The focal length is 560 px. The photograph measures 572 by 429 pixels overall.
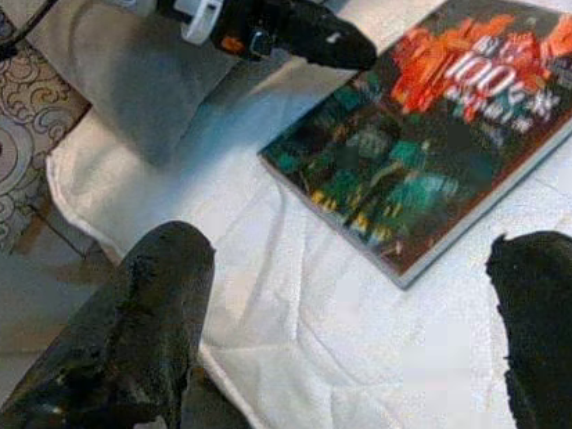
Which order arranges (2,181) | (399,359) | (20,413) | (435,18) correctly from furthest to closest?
(2,181) > (435,18) > (399,359) > (20,413)

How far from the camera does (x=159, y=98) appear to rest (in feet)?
1.339

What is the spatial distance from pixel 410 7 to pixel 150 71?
0.643 ft

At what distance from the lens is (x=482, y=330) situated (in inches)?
9.95

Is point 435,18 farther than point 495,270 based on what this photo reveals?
Yes

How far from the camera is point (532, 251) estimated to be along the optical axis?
0.088 m

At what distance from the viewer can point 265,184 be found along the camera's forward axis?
364 millimetres

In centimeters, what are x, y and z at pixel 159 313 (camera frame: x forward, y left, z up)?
(7.7, 1.7, -1.3)

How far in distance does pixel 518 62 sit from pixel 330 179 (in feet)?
0.435

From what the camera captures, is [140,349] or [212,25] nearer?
[140,349]

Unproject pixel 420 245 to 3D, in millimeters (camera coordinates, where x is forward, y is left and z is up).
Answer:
(282, -68, -16)

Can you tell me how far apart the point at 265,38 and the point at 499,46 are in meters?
0.146

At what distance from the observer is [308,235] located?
0.324 meters

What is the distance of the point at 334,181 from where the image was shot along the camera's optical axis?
0.333 m

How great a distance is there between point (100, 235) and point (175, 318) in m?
0.405

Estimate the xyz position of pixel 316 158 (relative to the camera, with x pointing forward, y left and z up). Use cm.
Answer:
(35.1, -1.9, 3.5)

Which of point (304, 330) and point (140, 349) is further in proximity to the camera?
point (304, 330)

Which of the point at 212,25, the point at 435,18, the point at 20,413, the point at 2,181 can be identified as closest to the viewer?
the point at 20,413

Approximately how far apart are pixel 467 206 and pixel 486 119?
0.061 m

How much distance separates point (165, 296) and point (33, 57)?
50.1 cm

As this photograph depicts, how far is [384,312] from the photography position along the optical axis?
0.910ft

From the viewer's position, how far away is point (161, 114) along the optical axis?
16.17 inches

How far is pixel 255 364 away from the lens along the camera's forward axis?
32.0 centimetres
